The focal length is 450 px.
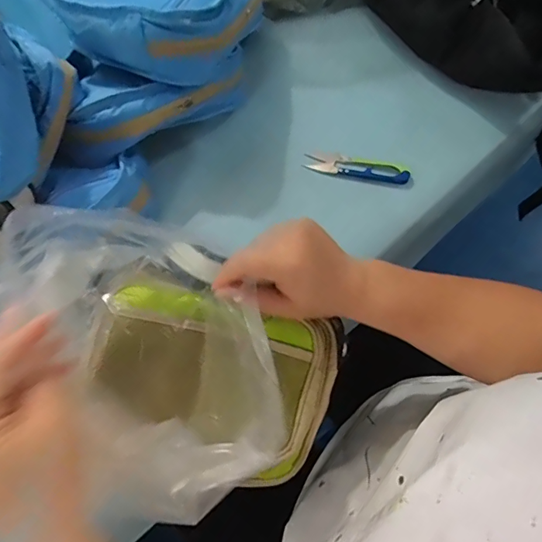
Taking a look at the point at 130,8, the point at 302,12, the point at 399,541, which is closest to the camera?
the point at 399,541

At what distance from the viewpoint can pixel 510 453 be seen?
248 mm

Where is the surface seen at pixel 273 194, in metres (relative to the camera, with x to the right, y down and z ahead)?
(0.004, -0.090, 0.524)

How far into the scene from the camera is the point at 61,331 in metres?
0.324

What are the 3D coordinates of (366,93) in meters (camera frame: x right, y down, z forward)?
(0.111, -0.205, 0.505)

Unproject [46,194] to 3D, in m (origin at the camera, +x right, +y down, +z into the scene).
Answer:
(-0.217, -0.075, 0.447)

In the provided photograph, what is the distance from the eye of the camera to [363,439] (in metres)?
0.475

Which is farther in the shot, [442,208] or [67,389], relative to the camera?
[442,208]

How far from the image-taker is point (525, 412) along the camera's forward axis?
0.262 meters

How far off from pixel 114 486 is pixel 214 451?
65 mm

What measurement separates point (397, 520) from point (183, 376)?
0.645ft

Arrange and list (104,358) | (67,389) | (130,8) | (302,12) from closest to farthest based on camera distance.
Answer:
(67,389) < (104,358) < (130,8) < (302,12)

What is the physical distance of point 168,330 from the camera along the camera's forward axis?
1.247ft

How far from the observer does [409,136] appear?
492 millimetres

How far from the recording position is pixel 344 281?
36.2cm

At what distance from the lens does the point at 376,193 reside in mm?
501

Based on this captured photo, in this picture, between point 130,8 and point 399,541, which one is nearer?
point 399,541

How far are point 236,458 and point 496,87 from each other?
49.0 cm

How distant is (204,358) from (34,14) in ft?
1.412

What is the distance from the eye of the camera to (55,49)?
515 millimetres

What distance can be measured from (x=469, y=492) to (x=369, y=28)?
55.2 centimetres

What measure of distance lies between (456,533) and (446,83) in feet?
1.612

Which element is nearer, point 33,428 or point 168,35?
point 33,428
